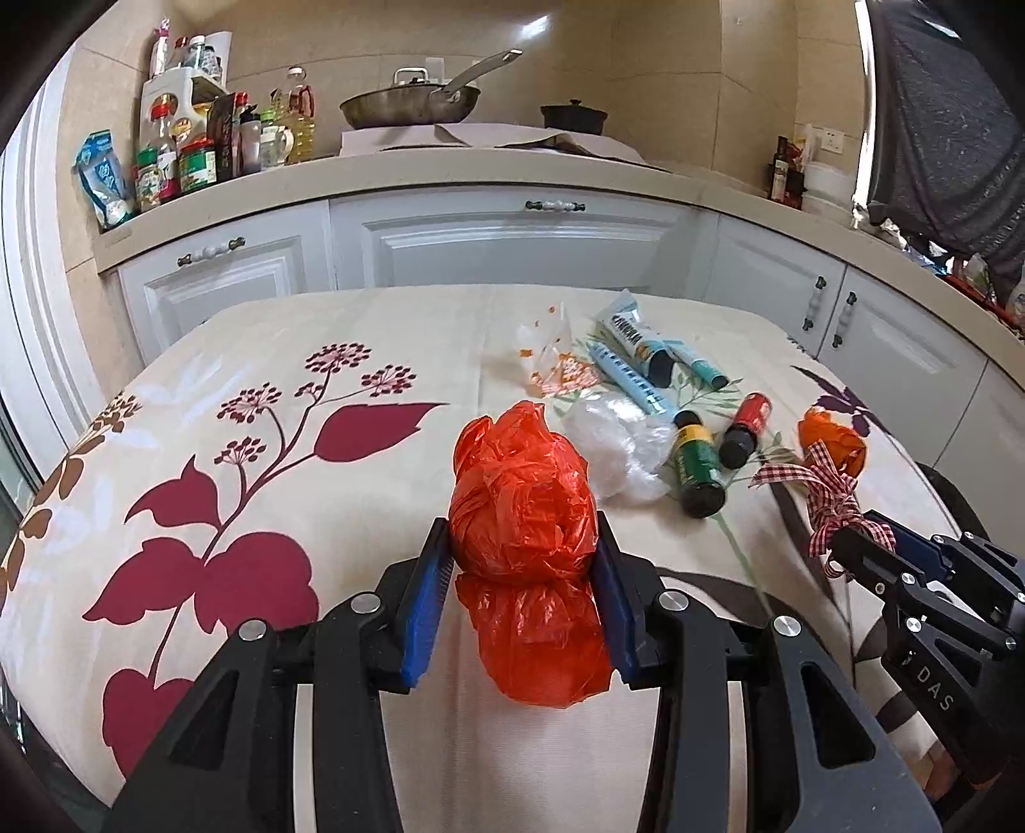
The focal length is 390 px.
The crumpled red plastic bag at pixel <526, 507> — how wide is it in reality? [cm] 3.7 centimeters
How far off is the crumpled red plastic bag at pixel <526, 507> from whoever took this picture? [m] 0.094 meters
